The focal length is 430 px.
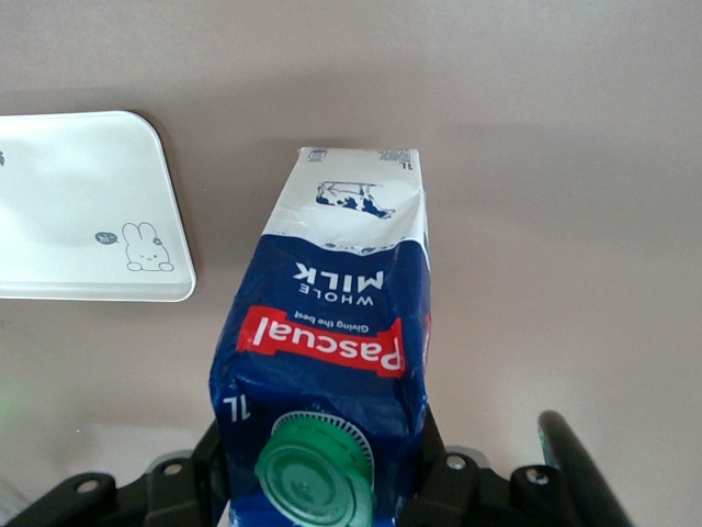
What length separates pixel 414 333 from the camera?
0.434 ft

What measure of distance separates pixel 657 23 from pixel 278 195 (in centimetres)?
35.2

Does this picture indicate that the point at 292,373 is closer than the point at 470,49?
Yes

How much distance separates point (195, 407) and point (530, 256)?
0.500m

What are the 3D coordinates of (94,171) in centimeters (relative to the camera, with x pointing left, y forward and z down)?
(27.7, 45.0, -10.0)

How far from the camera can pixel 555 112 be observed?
14.39 inches

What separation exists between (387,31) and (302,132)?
0.115 metres

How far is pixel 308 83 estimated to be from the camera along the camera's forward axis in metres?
0.381

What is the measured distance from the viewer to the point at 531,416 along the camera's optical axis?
0.539m

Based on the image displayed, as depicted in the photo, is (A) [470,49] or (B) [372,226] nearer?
(B) [372,226]

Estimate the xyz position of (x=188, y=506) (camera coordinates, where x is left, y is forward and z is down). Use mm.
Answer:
(36, 91, 52)

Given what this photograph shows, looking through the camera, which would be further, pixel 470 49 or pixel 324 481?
pixel 470 49

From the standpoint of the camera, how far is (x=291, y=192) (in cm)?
21.5

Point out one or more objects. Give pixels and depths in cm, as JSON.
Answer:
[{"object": "carton", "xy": [329, 340], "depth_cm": 13.0}, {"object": "tray", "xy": [77, 208], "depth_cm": 47.5}]

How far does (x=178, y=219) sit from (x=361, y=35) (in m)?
0.266

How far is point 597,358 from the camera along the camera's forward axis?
1.583 feet

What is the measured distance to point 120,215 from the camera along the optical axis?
0.472m

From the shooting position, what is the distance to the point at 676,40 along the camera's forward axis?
329 millimetres
